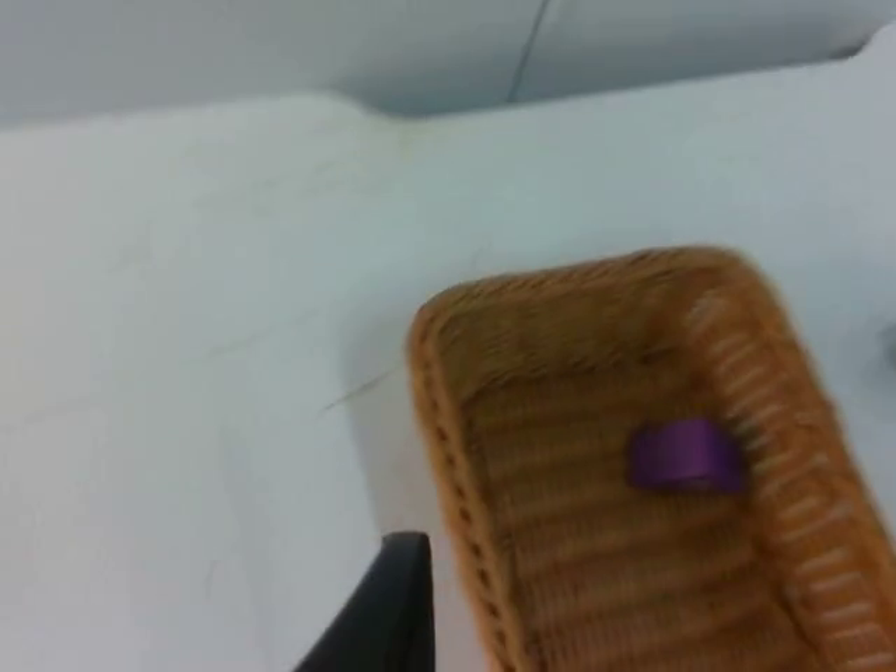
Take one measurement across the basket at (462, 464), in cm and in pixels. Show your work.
True size ≈ 19.8 cm
Edge pixels: (444, 517), (846, 447)
Size in the image = √((846 - 444)² + (517 - 447)²) = 408 px
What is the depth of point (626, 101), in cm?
56.3
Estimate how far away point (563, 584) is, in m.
0.420
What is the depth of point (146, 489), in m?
0.414
